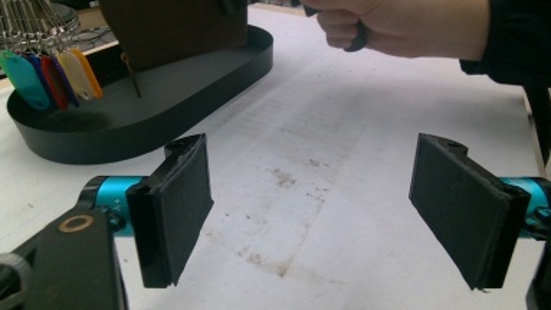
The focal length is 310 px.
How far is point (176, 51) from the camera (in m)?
0.263
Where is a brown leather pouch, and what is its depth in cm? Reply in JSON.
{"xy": [170, 25], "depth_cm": 24.9}
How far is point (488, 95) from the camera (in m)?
0.353
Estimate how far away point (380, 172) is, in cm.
24.4
